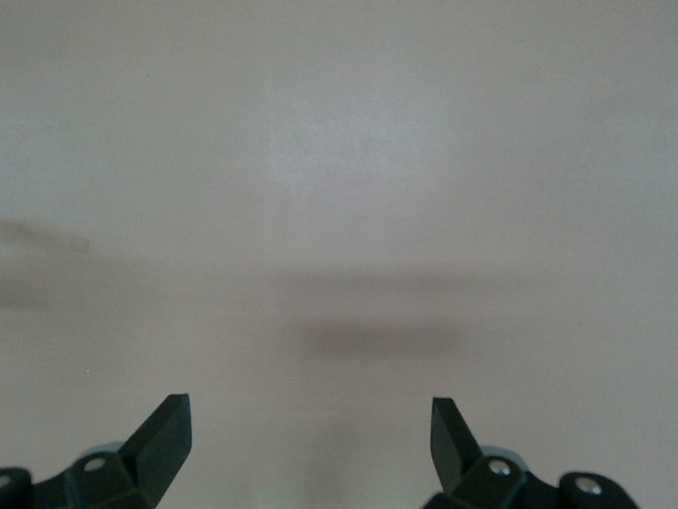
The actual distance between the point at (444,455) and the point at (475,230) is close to 469 millimeters.
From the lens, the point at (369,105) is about 550 millimeters away.
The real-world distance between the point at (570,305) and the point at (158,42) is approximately 676 millimeters.
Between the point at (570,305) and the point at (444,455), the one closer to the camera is the point at (444,455).
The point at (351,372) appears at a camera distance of 603 millimeters.
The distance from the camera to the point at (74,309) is 609 millimeters.
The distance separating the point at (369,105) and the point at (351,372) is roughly 378 millimeters.
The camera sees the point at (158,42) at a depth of 551 millimeters.
